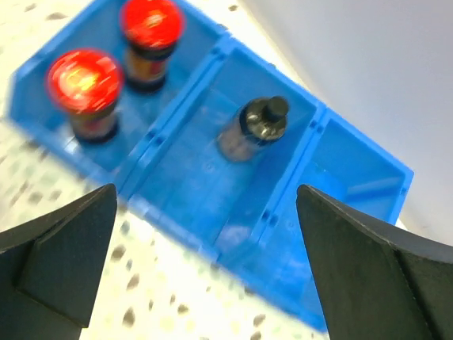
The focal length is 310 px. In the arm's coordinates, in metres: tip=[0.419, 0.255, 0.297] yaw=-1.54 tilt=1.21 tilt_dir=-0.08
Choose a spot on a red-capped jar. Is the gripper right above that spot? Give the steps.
Red-capped jar: pixel (85, 80)
Going straight down, the gripper lands at: (147, 232)
Error right in the picture ≈ -0.080 m
Error up in the picture ≈ 0.130 m
Picture right, in the arm's axes = (cos(yaw), sin(yaw)) = (cos(-1.54), sin(-1.54)) = (0.031, -1.000)
Picture up, in the arm's axes = (-sin(yaw), cos(yaw)) = (1.000, 0.031)
Move = error right · picture right + error up · picture up = -0.080 · (0.031, -1.000) + 0.130 · (1.000, 0.031) = (0.128, 0.084) m
Goal = tip + move = (0.419, 0.255) + (0.128, 0.084) = (0.547, 0.339) m
Length of the move = √(0.128² + 0.084²) = 0.153 m
Lined up (within 0.02 m)? 0.153 ≥ 0.02, so no
